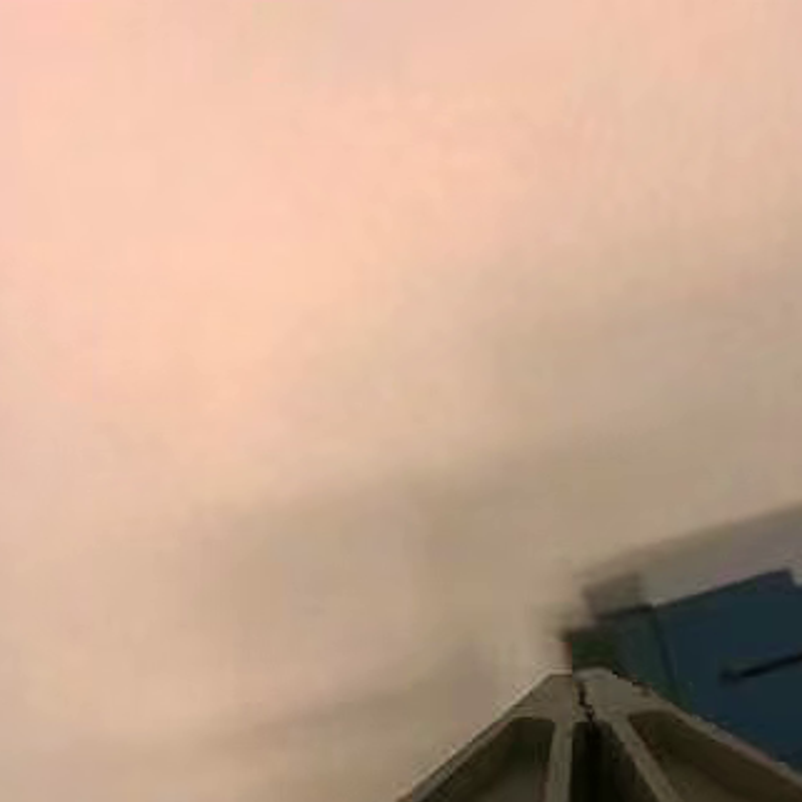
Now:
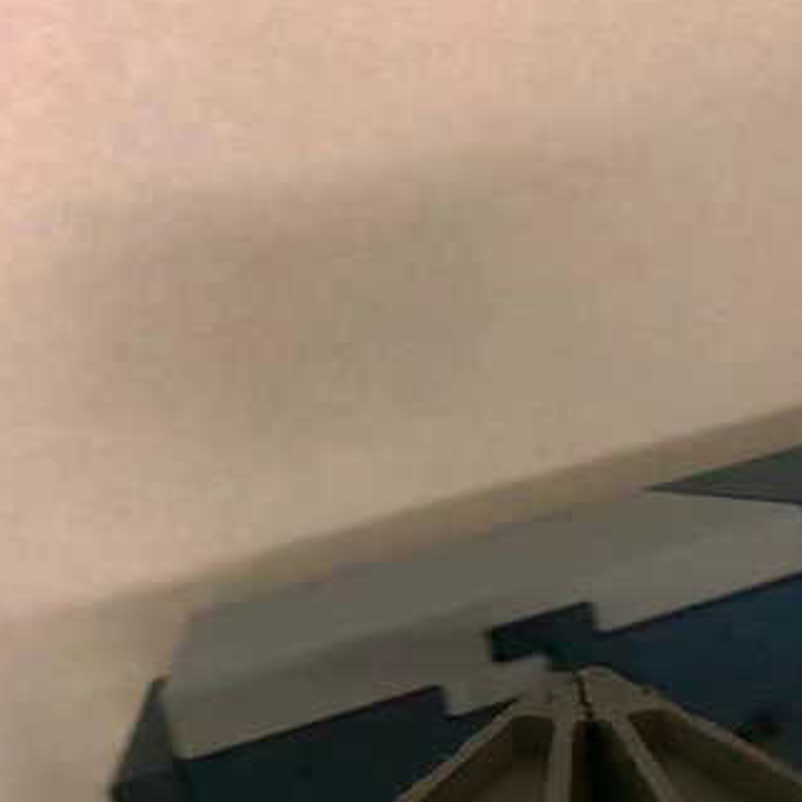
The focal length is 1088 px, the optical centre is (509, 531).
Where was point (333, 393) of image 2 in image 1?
[660, 449]
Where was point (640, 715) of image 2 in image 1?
on the gripper
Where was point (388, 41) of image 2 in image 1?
[684, 229]
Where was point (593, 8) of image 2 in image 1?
out of view
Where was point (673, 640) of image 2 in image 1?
out of view
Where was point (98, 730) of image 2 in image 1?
[518, 672]
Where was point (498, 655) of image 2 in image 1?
out of view
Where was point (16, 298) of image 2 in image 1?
[465, 396]
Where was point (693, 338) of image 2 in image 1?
out of view
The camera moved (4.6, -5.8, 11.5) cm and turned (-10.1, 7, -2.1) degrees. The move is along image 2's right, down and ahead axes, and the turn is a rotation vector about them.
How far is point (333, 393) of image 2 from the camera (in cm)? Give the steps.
Match in image 1: (660, 449)
Lens distortion: small
Corrected for the turn = (660, 449) rotated by (10.1, -7, 2.1) degrees = (535, 256)
Shift in x = 535 - 333 = 202 px
Pixels from centre = 535 - 509 = 26 px
Depth = (focal length · move right - pixels from centre · move ahead) / shift = (1088 · 4.6 - 26 · 11.5) / 202 = (5004.8 - 299) / 202 = 4705.8 / 202 = 23.3 cm
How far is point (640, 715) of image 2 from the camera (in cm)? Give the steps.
Match in image 1: it moves with the camera, so can't triangulate
Depth ≈ 11.7 cm
